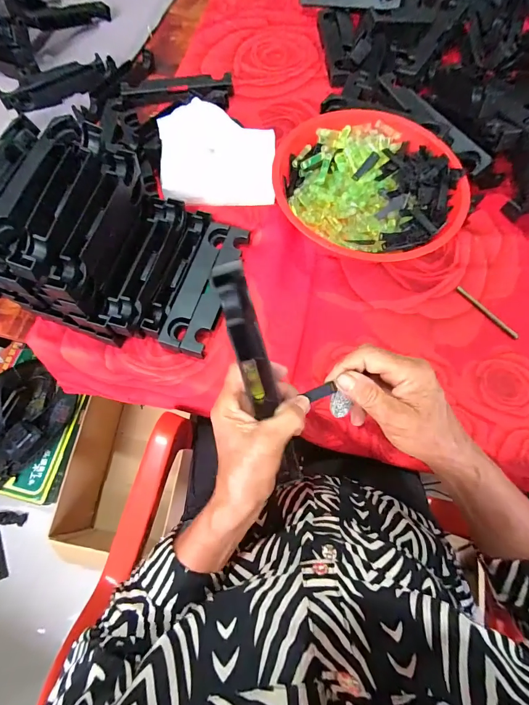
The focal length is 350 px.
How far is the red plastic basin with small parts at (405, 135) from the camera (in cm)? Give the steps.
Edge pixels: (272, 183), (469, 183)
Physical size ≈ 27.8 cm
Size in the image = 469 - 272 = 197 px
Distance from the camera = focal length * physical size / size in the image = 350 * 27.8 / 197 = 49.4 cm
